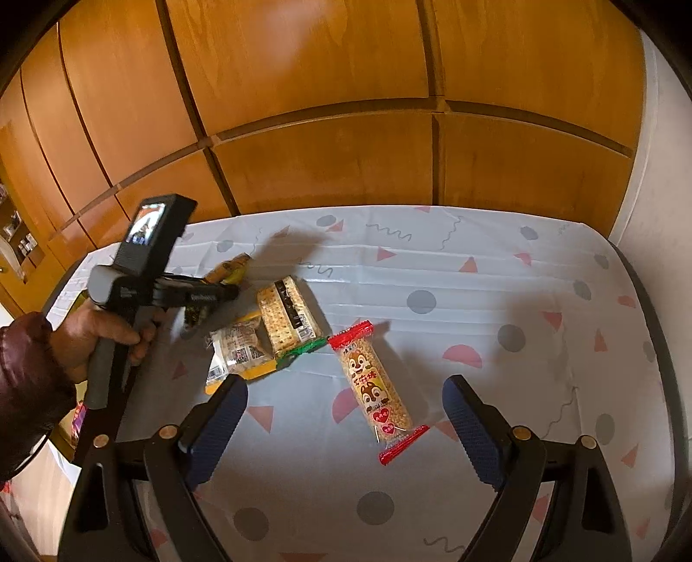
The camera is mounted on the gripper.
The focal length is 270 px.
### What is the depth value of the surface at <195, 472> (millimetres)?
Approximately 61 mm

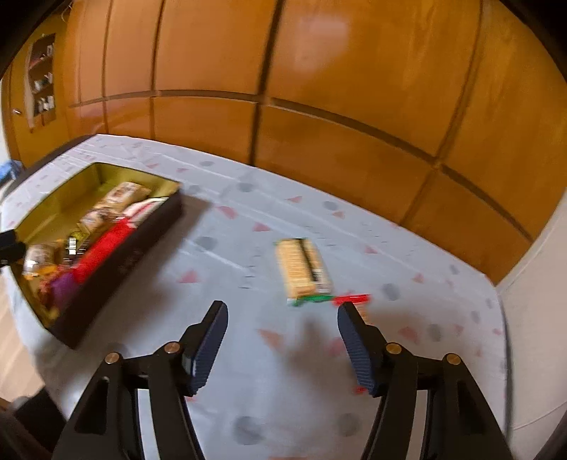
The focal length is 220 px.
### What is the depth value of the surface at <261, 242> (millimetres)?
Approximately 317 mm

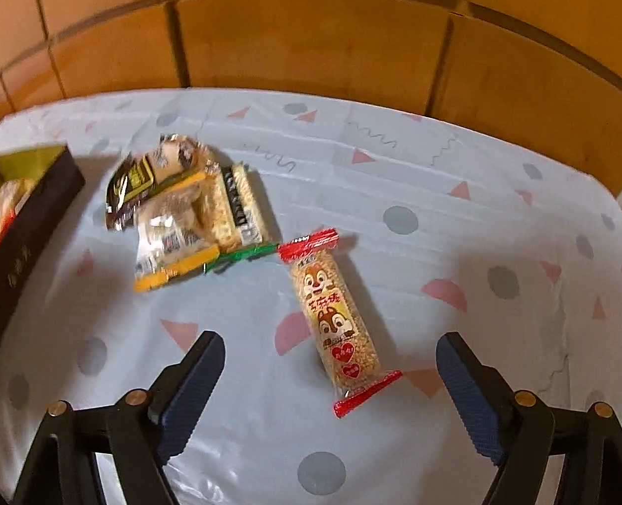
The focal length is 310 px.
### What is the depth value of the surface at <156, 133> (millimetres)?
Approximately 326 mm

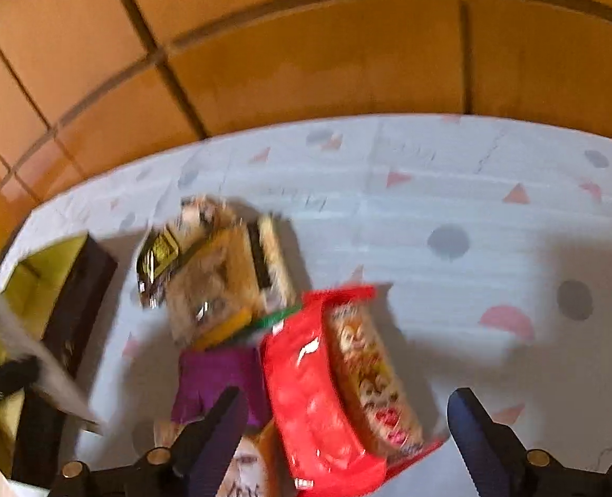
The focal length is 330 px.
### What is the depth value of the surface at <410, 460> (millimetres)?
Approximately 133 mm

